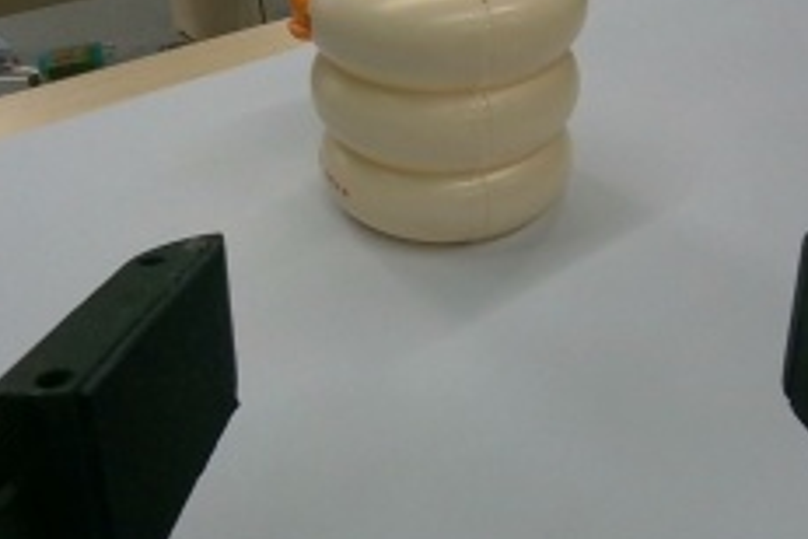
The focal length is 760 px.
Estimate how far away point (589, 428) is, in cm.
22.6
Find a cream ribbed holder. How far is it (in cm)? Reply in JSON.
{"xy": [442, 64], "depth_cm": 24.1}
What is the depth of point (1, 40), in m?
2.018
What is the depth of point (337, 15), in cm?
24.7
